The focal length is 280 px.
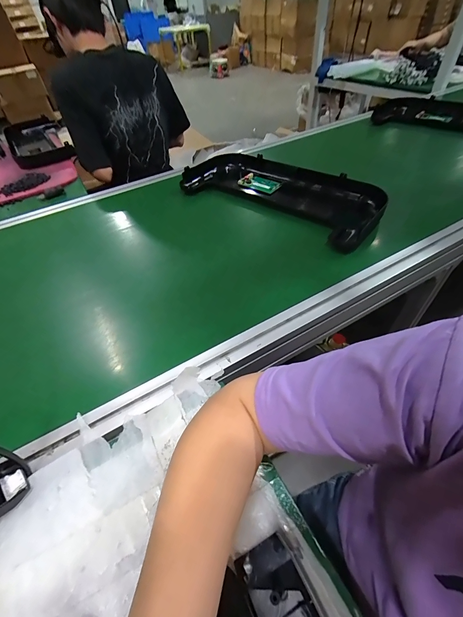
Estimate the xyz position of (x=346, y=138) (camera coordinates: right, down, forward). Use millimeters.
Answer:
(401, -594, 986)

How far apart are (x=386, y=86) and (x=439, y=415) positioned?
174.5cm

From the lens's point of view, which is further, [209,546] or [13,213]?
[13,213]

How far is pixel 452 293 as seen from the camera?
4.456 ft

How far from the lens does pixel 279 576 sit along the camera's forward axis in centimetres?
24.3

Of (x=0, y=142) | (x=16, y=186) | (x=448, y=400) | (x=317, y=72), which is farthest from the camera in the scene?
(x=317, y=72)

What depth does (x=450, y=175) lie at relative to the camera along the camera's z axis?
0.755 meters

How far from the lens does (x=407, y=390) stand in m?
0.183

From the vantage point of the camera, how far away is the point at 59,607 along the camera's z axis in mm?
244

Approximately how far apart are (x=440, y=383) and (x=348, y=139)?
107.3cm

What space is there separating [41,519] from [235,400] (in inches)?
8.98

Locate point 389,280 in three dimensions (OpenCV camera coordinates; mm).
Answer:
(275, -49, 491)

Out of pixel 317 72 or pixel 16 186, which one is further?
pixel 317 72

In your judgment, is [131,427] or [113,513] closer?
[113,513]

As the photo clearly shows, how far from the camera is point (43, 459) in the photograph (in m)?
0.333

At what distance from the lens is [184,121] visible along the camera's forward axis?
1159mm

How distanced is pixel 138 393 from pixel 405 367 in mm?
322

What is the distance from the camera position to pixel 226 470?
0.208 m

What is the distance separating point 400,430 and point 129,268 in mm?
661

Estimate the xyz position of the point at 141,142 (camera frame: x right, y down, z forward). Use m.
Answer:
(-0.315, -0.582, 0.991)

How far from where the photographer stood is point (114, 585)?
251 mm

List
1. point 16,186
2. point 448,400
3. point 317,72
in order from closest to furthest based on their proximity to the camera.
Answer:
point 448,400
point 16,186
point 317,72

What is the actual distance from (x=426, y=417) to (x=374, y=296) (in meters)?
0.360
